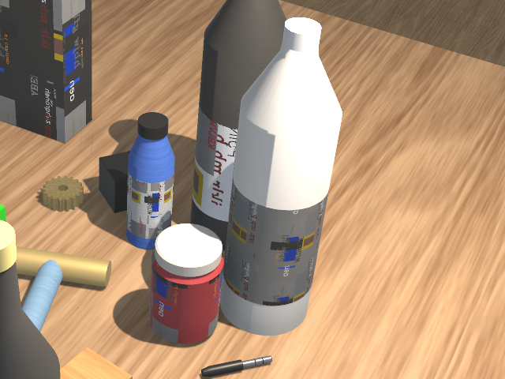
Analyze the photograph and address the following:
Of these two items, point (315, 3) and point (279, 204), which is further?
point (315, 3)

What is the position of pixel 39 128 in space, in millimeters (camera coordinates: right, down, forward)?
(-255, -73, 1163)

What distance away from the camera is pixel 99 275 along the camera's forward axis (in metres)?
0.952

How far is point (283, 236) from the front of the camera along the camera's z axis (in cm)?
86.2

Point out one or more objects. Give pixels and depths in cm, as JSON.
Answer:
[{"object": "gear", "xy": [62, 193], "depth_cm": 105.6}, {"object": "plug", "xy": [233, 366], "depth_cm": 88.9}]

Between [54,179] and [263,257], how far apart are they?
31.1 centimetres

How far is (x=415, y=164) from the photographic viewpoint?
1.196 m

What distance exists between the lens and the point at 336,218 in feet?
3.591

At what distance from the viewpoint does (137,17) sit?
1434 millimetres

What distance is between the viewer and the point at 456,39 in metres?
2.856

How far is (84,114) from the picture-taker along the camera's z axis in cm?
118.2

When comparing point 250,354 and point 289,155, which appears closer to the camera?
point 289,155

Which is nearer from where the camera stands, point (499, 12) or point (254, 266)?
point (254, 266)

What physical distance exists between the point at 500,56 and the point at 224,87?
204.5 cm

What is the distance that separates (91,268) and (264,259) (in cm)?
18.6

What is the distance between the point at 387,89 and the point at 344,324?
47.4 centimetres

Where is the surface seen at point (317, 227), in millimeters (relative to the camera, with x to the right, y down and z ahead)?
(59, 35, 881)

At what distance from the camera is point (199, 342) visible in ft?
3.023
